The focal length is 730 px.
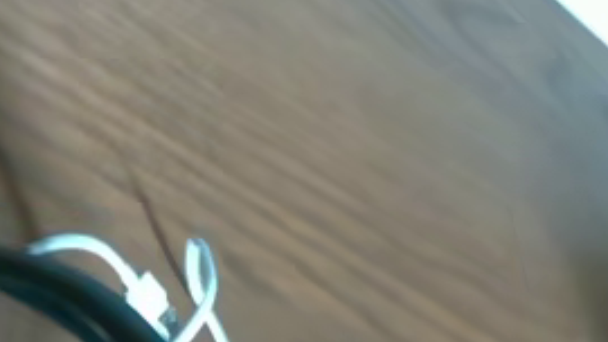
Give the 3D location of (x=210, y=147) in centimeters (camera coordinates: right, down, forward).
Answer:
(-4.4, -1.1, 33.7)

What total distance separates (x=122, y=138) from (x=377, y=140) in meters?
0.171

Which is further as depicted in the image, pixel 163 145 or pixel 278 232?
pixel 278 232

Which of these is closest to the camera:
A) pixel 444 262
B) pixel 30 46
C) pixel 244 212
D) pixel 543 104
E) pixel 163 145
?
pixel 30 46

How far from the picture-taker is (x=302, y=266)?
358 millimetres

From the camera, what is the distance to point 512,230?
504mm

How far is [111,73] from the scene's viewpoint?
12.15 inches

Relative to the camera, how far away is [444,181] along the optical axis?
1.526 feet

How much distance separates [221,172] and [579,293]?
325 millimetres

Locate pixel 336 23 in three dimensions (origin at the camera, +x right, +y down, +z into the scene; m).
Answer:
(0.018, -0.086, 0.431)

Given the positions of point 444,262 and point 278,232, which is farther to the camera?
point 444,262

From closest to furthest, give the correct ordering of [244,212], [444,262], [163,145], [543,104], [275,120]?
[163,145]
[244,212]
[275,120]
[444,262]
[543,104]

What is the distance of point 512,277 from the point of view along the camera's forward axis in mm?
488

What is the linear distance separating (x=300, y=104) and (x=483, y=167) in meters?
0.167

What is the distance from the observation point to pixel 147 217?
302 millimetres

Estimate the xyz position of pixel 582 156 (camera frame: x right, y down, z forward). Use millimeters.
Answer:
(221, -12, 612)

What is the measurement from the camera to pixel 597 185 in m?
0.618

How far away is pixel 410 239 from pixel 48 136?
0.730ft

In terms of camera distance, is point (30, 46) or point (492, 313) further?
point (492, 313)

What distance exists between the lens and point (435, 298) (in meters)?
0.425

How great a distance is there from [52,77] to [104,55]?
2.9 centimetres

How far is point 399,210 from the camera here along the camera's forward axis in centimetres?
42.5

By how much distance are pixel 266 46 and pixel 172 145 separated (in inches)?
3.56
